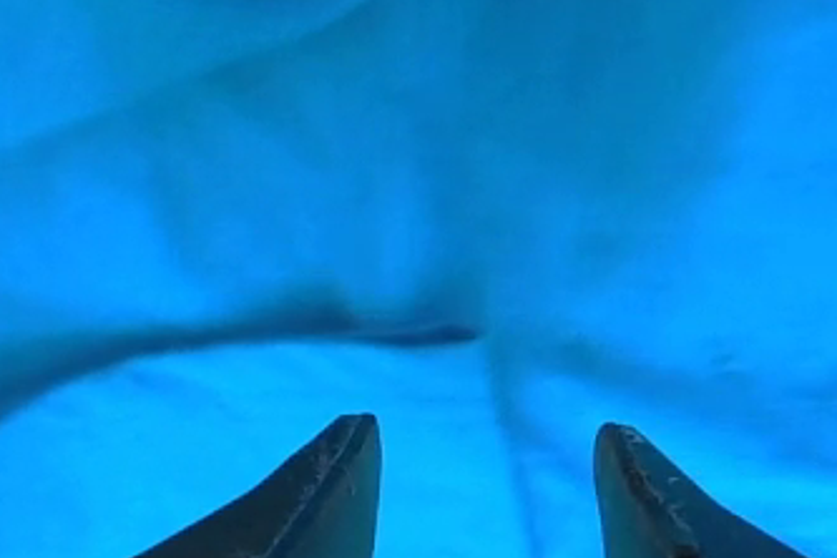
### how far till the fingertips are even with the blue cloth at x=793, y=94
Approx. 4.5 centimetres.

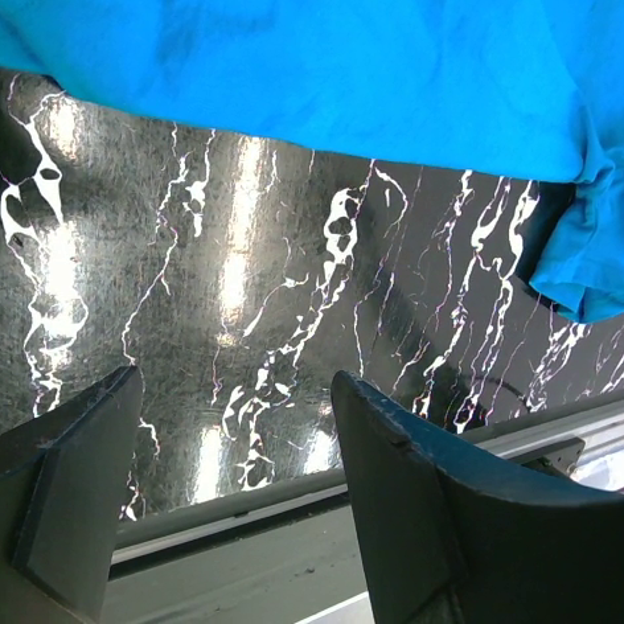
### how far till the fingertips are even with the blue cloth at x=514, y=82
Approx. 21.6 centimetres.

